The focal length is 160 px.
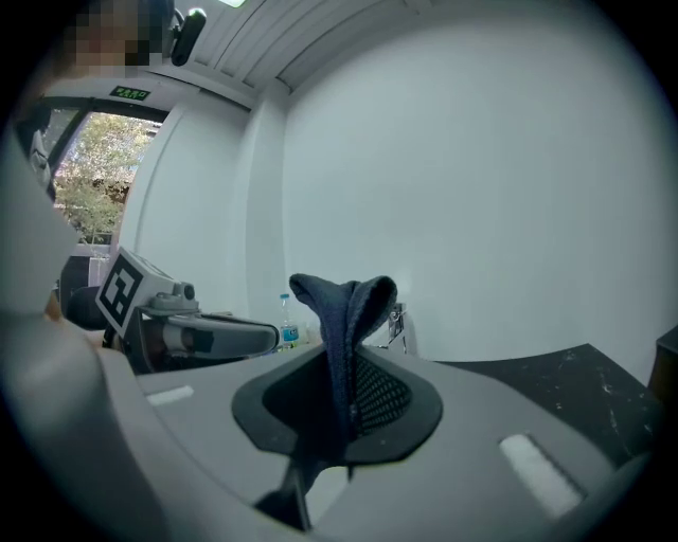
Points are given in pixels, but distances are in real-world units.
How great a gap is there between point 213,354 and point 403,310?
36.9 cm

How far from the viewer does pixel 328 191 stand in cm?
61.6

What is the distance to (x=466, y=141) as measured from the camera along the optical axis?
0.324 metres

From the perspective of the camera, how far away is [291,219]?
0.742 m

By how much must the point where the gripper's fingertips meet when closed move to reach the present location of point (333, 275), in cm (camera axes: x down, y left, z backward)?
(-2.1, 2.0, -47.3)

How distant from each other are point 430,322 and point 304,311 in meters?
0.485

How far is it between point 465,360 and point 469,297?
0.534 feet

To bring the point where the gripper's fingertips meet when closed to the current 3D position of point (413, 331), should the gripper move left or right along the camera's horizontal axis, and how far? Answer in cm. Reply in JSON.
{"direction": "right", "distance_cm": 21.0}

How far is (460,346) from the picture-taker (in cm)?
32.6

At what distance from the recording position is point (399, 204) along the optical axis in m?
0.450

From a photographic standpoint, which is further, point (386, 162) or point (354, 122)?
point (354, 122)

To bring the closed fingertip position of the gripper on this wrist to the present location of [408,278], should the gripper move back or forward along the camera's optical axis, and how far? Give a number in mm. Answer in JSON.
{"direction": "forward", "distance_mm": 319}

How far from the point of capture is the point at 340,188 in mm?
583

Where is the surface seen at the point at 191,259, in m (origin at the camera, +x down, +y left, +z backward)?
(-0.037, 0.778, -0.657)

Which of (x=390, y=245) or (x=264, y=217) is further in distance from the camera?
(x=264, y=217)

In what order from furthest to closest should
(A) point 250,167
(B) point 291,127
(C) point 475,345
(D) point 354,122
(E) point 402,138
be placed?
1. (B) point 291,127
2. (A) point 250,167
3. (D) point 354,122
4. (E) point 402,138
5. (C) point 475,345

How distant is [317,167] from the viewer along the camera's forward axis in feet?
2.192

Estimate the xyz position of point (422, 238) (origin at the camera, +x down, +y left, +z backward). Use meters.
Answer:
(-0.078, -0.224, -0.409)

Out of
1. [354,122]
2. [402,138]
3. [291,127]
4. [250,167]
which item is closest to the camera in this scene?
[402,138]

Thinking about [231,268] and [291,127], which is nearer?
[231,268]

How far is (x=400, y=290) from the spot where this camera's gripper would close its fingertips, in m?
0.375

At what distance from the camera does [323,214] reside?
625 mm

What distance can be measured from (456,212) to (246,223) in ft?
2.524

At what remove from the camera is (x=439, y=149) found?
1.235 ft

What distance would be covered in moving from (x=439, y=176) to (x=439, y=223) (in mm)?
146

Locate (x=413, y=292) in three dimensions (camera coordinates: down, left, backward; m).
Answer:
(0.071, -0.201, -0.414)

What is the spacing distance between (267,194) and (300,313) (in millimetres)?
612
